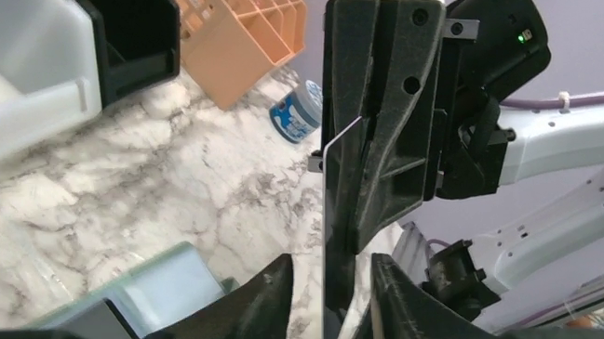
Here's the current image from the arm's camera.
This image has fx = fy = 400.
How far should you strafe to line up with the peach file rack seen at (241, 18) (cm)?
Left: 11.2 cm.

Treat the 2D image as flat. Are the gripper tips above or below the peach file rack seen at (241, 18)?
Below.

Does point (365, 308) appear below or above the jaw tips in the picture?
Below.

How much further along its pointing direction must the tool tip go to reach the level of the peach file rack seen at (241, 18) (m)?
~0.373 m.

